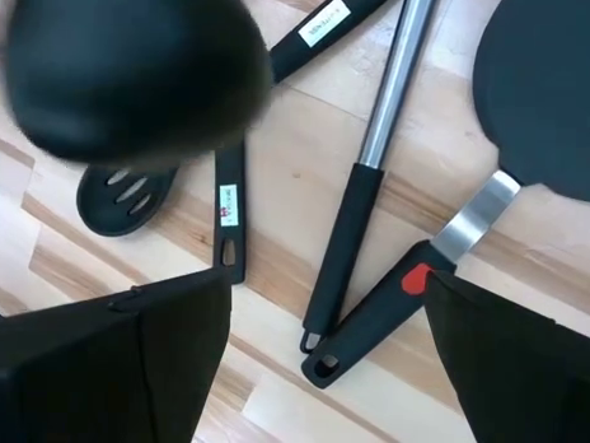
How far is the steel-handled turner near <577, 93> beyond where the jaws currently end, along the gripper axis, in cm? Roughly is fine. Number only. 12
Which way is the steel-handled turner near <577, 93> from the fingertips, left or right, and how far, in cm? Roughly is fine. right 13
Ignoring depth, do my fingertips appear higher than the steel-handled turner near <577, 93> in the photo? no
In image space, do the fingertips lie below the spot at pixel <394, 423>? no
